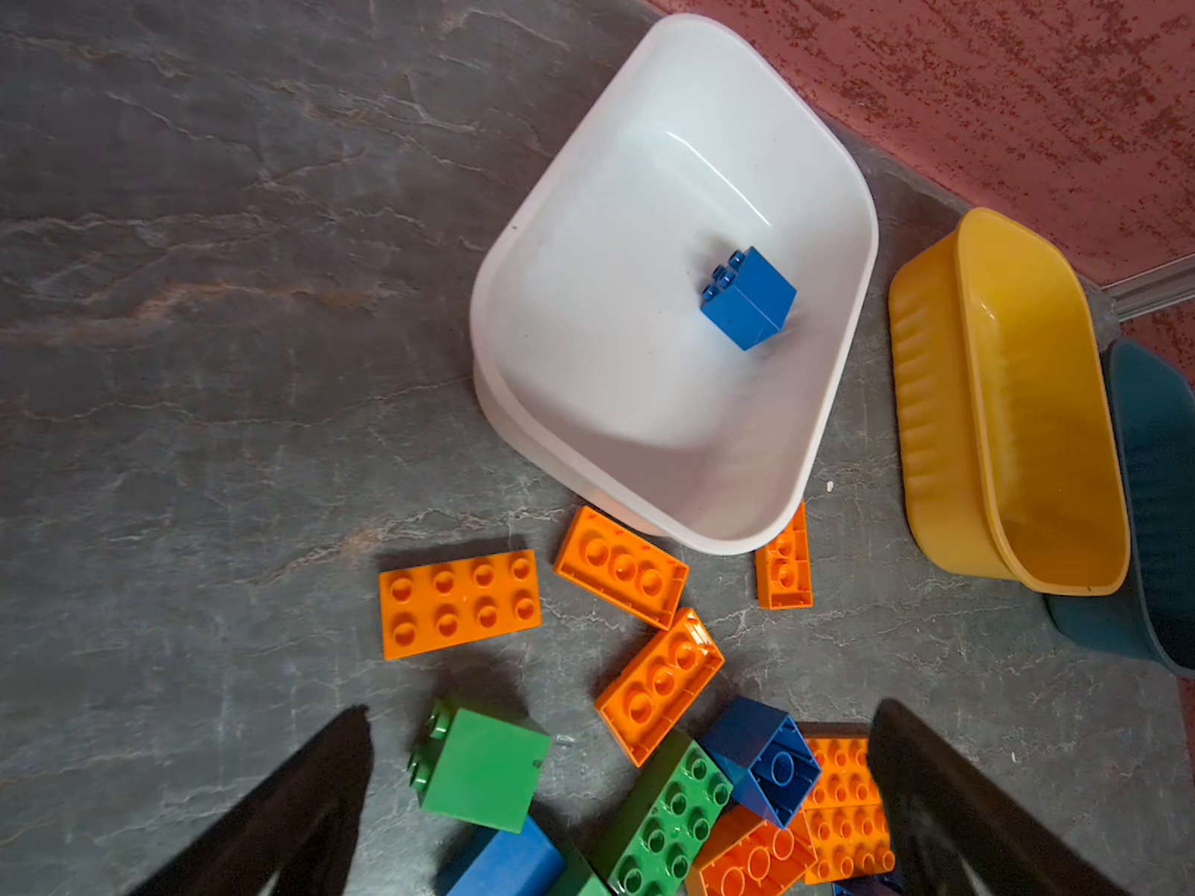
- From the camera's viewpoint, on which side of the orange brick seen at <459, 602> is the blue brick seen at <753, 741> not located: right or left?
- left
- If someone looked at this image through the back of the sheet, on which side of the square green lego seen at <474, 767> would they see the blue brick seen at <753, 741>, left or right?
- left
